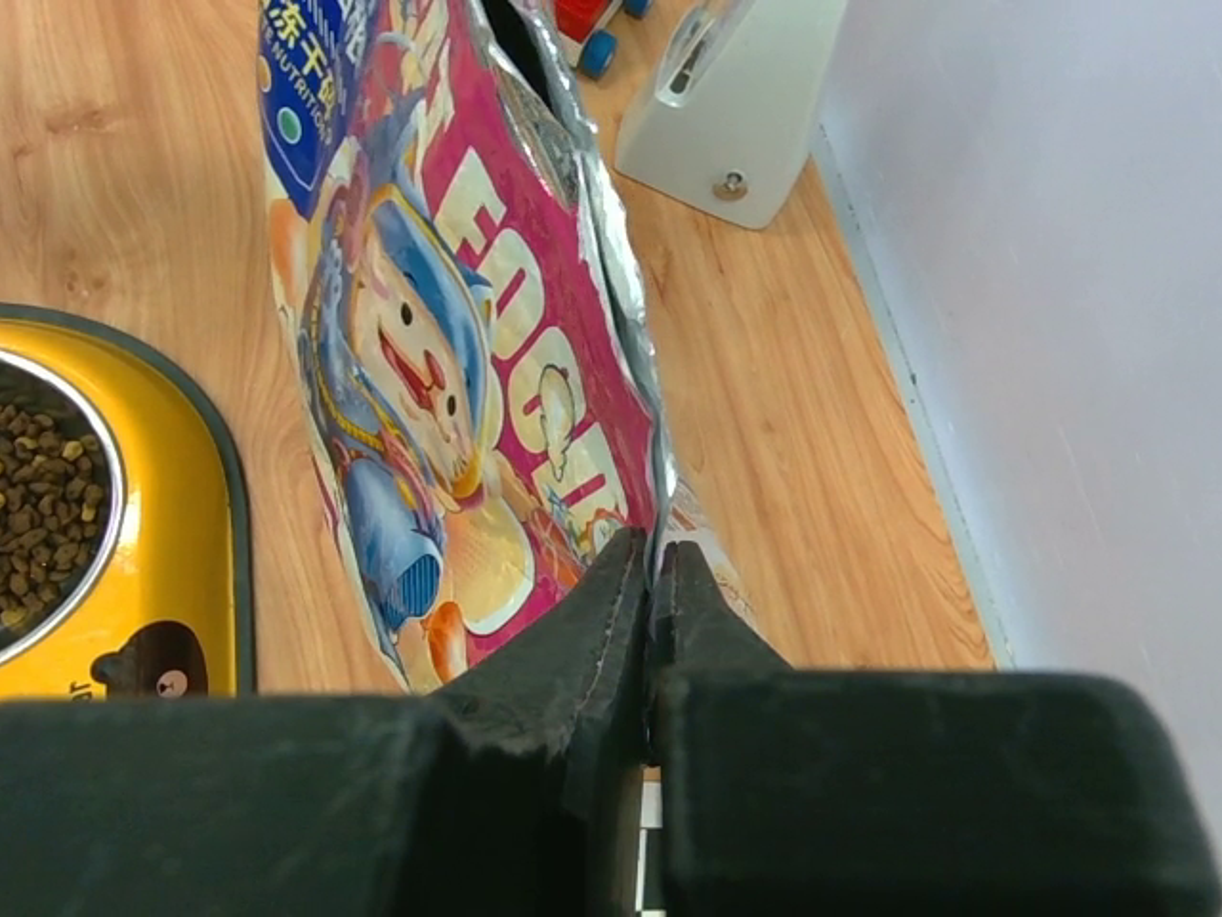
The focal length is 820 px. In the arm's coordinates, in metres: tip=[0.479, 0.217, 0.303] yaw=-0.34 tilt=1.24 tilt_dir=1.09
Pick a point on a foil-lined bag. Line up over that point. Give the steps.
Foil-lined bag: pixel (453, 266)
Where the gripper would land: (470, 667)
Offset right in the picture: about -0.040 m
Offset up in the picture: about 0.064 m
Picture right, in the arm's axes = (cos(yaw), sin(yaw)) = (cos(-0.34), sin(-0.34)) = (0.943, -0.333)
Picture up, in the arm's axes = (-sin(yaw), cos(yaw)) = (0.333, 0.943)
Move = offset right * picture right + offset up * picture up = -0.040 * (0.943, -0.333) + 0.064 * (0.333, 0.943) = (-0.016, 0.074) m
Target = tip + move = (0.479, 0.217) + (-0.016, 0.074) = (0.463, 0.291) m
Distance to move = sqrt((-0.016)^2 + 0.074^2) = 0.076 m
Lined up to begin with (within 0.02 m)? 0.076 >= 0.02, so no
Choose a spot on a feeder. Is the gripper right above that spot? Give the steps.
Feeder: pixel (144, 635)
Where the gripper would land: (470, 667)
Offset right in the picture: about -0.132 m
Offset up in the picture: about 0.006 m
Picture right, in the arm's axes = (cos(yaw), sin(yaw)) = (cos(-0.34), sin(-0.34)) = (0.943, -0.333)
Picture up, in the arm's axes = (-sin(yaw), cos(yaw)) = (0.333, 0.943)
Move = offset right * picture right + offset up * picture up = -0.132 * (0.943, -0.333) + 0.006 * (0.333, 0.943) = (-0.122, 0.050) m
Target = tip + move = (0.479, 0.217) + (-0.122, 0.050) = (0.357, 0.267) m
Distance to move = sqrt((-0.122)^2 + 0.050^2) = 0.132 m
Lined up (within 0.02 m)? 0.132 >= 0.02, so no
